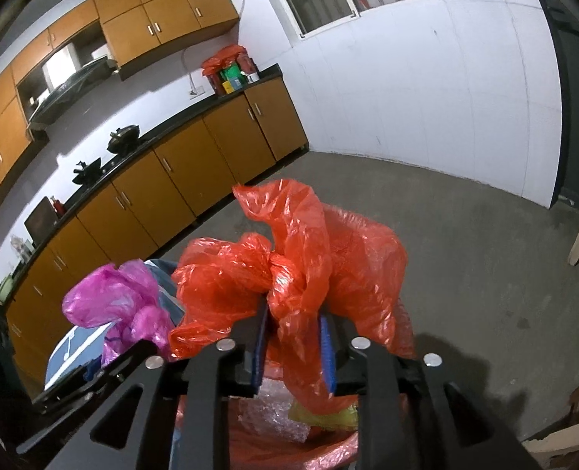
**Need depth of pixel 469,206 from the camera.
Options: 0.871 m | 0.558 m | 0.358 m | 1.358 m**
0.871 m

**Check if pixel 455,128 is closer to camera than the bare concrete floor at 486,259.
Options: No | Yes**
No

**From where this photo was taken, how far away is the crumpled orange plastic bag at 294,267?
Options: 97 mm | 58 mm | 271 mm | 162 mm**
97 mm

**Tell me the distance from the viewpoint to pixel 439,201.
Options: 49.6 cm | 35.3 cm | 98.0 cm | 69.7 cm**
98.0 cm

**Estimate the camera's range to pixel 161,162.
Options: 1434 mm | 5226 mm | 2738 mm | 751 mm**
1434 mm

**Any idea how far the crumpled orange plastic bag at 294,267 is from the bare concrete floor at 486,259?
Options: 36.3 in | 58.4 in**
36.3 in

